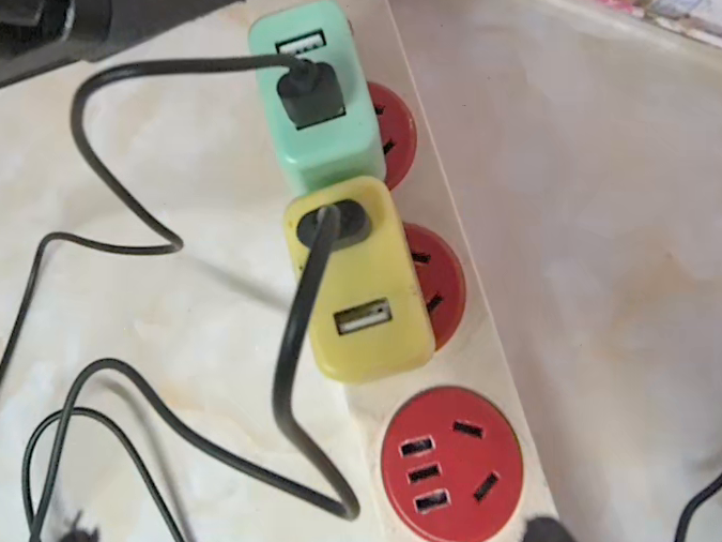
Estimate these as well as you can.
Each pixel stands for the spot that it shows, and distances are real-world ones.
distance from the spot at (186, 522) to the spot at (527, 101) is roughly 17.3 centimeters
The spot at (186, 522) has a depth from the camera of 23.5 centimeters.
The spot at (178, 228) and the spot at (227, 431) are 6.6 centimeters apart.
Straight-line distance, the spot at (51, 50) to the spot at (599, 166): 17.9 centimeters.
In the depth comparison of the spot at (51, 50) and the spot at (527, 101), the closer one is the spot at (51, 50).
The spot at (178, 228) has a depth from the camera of 25.2 centimeters.
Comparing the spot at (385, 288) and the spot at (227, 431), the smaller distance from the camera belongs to the spot at (385, 288).
